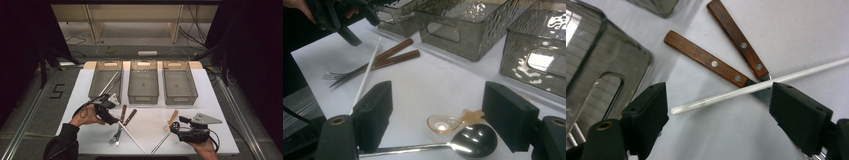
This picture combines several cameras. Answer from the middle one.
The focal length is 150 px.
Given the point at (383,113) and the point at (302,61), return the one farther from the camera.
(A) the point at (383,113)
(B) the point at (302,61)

B

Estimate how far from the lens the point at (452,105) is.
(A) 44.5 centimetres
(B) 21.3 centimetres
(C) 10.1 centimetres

B

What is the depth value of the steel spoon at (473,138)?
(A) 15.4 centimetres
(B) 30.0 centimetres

A

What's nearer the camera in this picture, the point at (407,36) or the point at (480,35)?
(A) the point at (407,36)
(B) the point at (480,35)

B

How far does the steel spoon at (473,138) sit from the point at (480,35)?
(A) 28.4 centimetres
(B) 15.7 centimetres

B

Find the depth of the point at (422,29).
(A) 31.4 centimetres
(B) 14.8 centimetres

A

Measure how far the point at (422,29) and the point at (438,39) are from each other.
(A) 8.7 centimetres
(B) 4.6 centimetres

B

